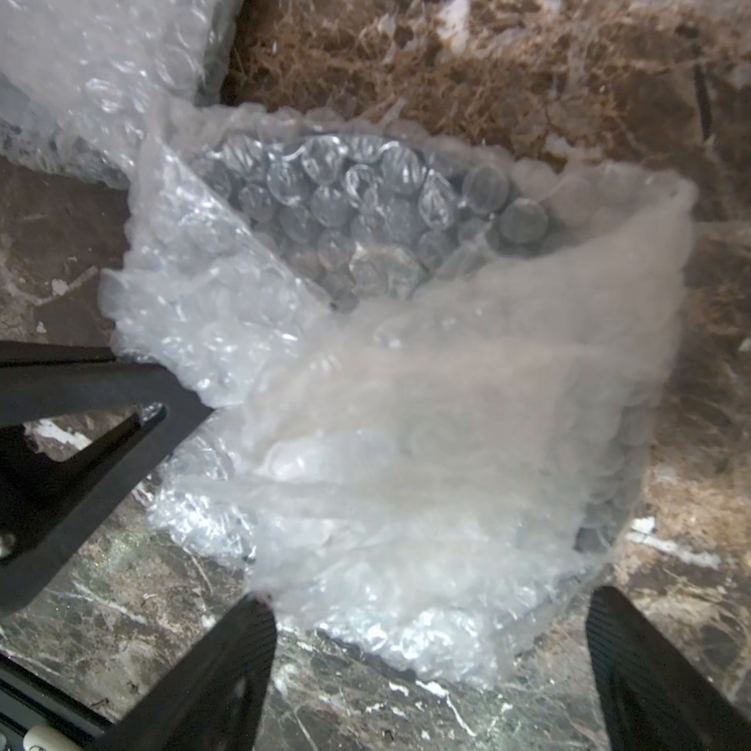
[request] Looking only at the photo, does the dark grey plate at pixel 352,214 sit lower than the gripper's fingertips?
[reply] nope
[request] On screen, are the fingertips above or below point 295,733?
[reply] above
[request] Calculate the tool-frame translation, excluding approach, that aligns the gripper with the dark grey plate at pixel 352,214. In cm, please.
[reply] 1.9 cm to the left and 7.5 cm up
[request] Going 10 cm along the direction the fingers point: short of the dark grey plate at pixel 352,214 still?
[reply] nope
